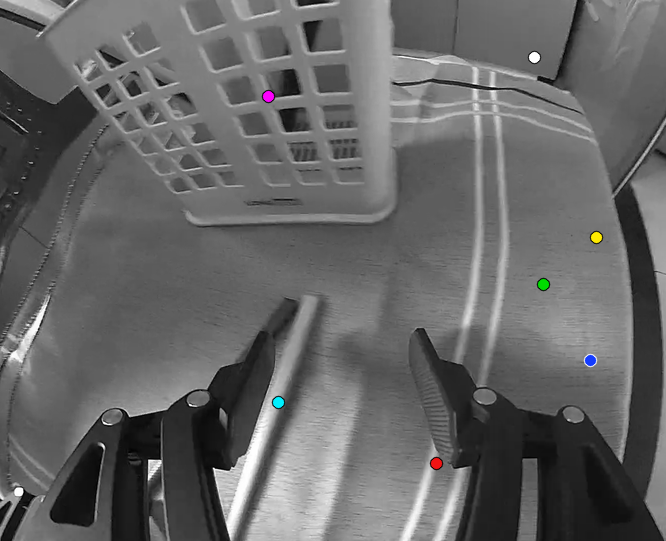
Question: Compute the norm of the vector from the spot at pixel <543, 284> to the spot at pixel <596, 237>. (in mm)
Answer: ~54 millimetres

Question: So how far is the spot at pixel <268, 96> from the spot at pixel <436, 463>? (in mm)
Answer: It's about 160 millimetres.

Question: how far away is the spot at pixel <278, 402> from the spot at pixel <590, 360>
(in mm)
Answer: Close to 151 millimetres.

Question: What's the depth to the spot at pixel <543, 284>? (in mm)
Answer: It's roughly 127 millimetres from the lens.

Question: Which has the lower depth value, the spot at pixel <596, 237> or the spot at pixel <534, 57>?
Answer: The spot at pixel <596, 237> is in front.

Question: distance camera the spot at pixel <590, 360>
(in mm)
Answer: It's 111 millimetres away.

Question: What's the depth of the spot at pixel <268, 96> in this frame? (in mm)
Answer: It's 104 millimetres away.

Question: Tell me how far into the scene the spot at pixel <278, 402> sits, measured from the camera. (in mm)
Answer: 127 millimetres from the camera.

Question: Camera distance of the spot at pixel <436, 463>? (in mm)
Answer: 105 millimetres.

